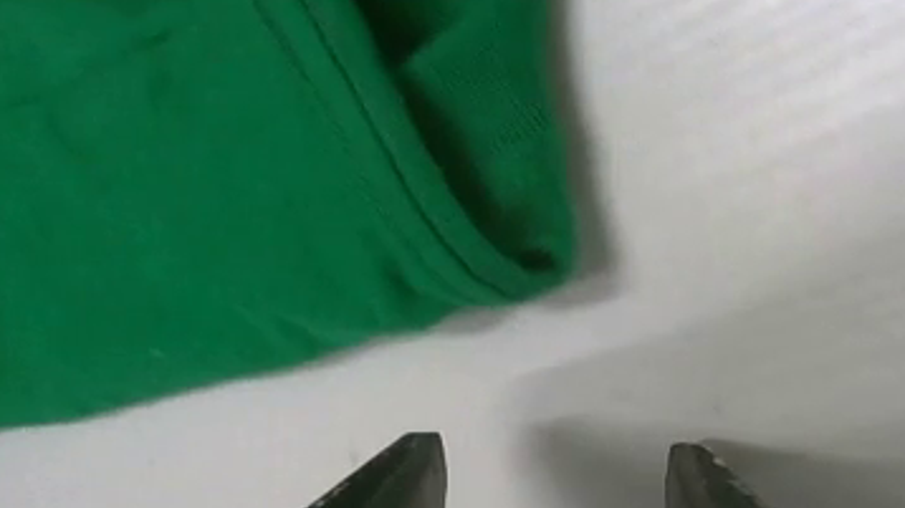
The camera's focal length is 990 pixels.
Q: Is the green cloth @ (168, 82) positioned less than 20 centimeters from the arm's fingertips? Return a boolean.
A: true
